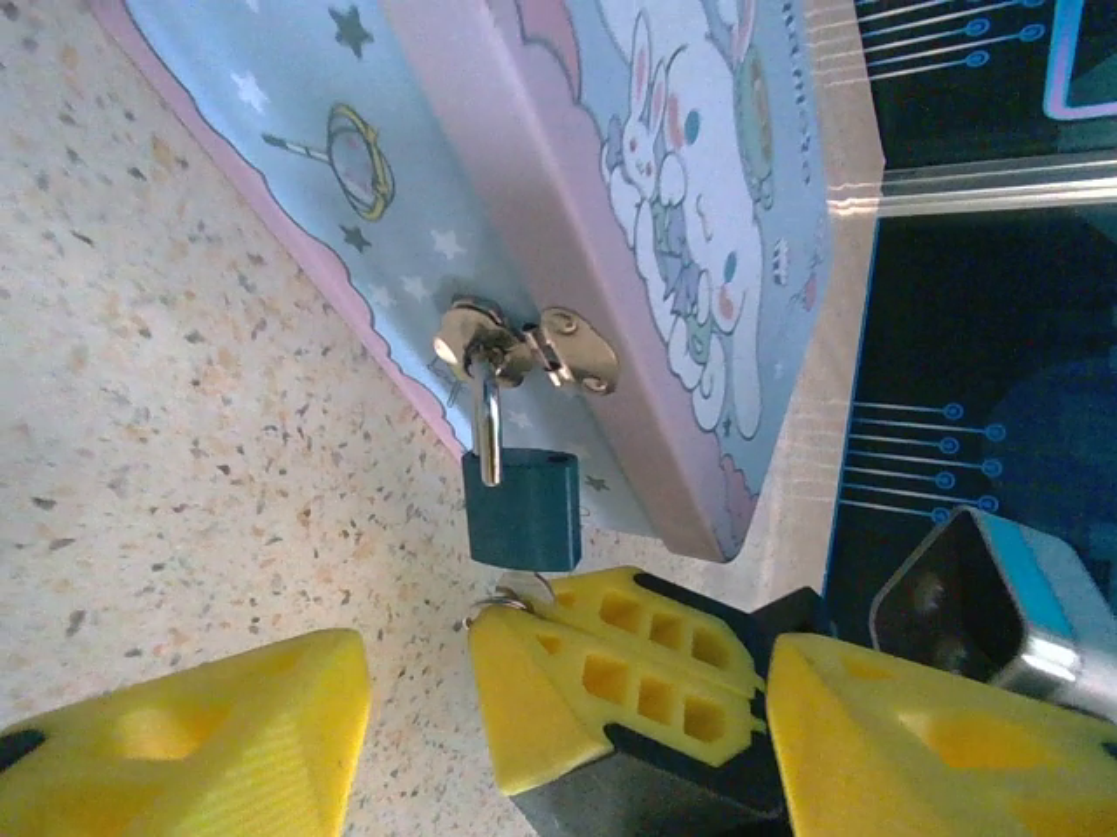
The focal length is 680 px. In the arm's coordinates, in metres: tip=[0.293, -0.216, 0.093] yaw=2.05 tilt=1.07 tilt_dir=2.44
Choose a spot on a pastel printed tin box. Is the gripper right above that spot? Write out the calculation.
Pastel printed tin box: pixel (606, 161)
Going straight down, the gripper lands at: (218, 559)
Error right in the image ≈ 0.020 m
Error up in the image ≈ 0.072 m
Image right, in the arm's axes = (cos(yaw), sin(yaw)) = (cos(2.05), sin(2.05)) = (-0.461, 0.887)
Image up, in the arm's axes = (-sin(yaw), cos(yaw)) = (-0.887, -0.461)
Move = error right × image right + error up × image up = 0.020 × (-0.461, 0.887) + 0.072 × (-0.887, -0.461) = (-0.073, -0.015) m
Goal = tip + move = (0.293, -0.216) + (-0.073, -0.015) = (0.220, -0.231) m
Distance to move = √((-0.073)² + (-0.015)²) = 0.075 m
Lined up (within 0.02 m)? 0.075 ≥ 0.02, so no
